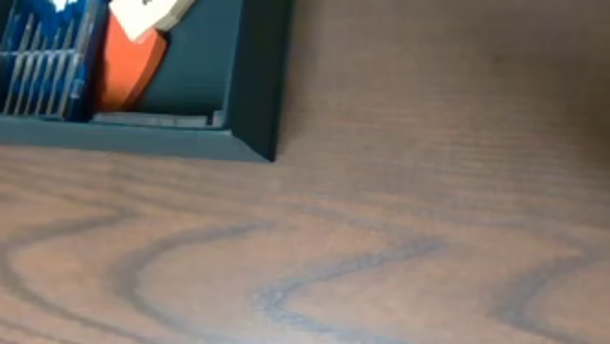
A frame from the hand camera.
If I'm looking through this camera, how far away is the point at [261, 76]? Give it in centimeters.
Looks like 34.6 cm.
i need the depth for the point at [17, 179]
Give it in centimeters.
About 41.0 cm from the camera.
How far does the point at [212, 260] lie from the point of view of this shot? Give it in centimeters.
I'd say 36.8 cm.
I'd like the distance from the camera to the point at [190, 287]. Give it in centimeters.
Looks like 36.7 cm.
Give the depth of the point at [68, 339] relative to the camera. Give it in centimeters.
The camera is 37.7 cm from the point at [68, 339].
